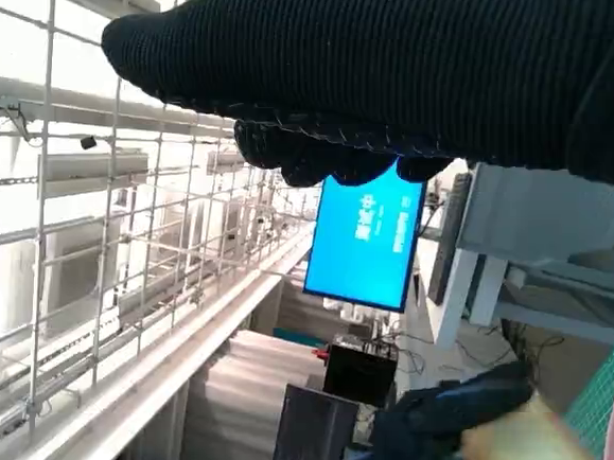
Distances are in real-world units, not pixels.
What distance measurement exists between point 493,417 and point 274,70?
0.233 m

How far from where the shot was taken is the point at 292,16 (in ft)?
0.199

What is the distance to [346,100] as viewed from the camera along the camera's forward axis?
6.2 cm

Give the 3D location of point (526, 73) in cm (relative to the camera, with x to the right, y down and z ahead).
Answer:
(2.8, -2.0, 5.3)

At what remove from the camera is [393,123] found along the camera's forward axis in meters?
0.062

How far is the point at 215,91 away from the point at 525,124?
0.046 m

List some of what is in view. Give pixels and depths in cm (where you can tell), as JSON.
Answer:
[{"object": "blue screen", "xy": [367, 231]}, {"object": "glove", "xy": [393, 67], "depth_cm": 5.8}]

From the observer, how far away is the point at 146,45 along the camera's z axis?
0.070 meters

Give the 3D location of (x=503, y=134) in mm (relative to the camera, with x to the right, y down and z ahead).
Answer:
(26, -13, 56)

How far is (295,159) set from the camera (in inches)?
3.77

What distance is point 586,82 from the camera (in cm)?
5.1

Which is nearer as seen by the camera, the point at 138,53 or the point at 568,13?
the point at 568,13

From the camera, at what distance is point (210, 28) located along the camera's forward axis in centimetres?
6.5

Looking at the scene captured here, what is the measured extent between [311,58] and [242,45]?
0.011 metres

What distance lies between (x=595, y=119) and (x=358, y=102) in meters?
0.030

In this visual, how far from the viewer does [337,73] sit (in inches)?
2.39
